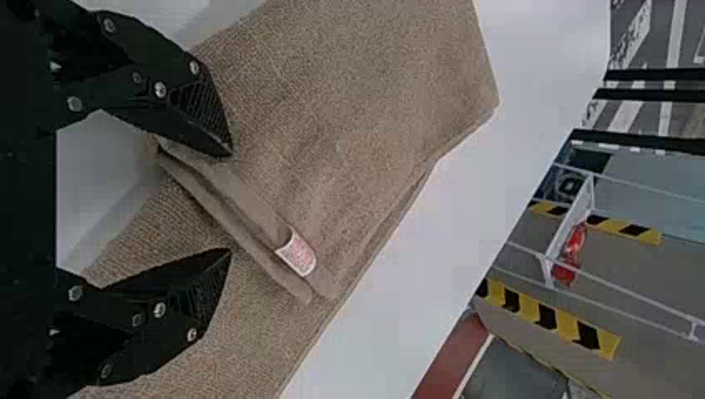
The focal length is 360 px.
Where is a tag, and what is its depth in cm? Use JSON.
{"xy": [296, 253], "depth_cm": 21.3}
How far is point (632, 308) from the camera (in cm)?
168.9
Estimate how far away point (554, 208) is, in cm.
216.7
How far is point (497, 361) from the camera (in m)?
2.91
